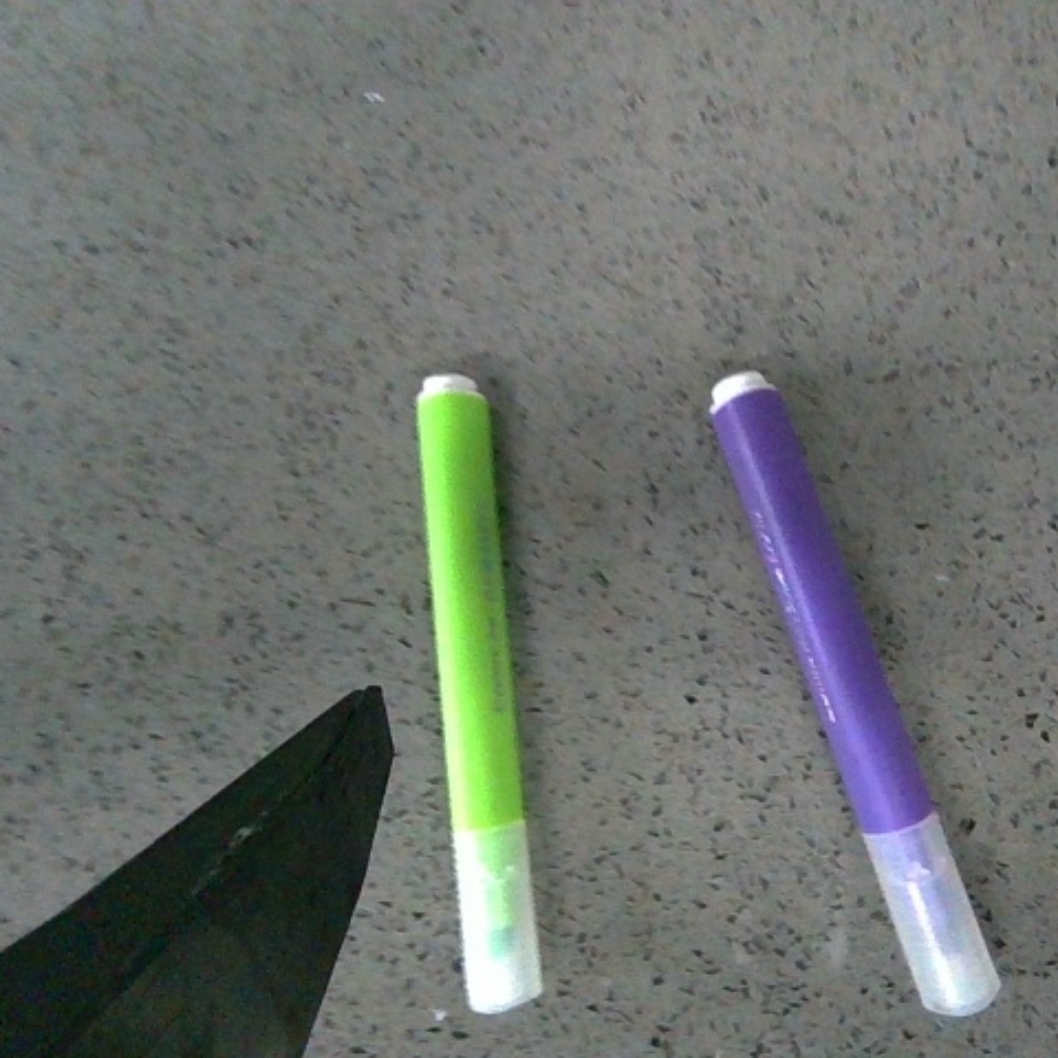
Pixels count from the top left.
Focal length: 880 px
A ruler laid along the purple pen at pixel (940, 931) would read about 0.131 m.
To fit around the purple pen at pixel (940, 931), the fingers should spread 0.014 m.
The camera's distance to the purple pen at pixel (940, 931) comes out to 0.163 m.
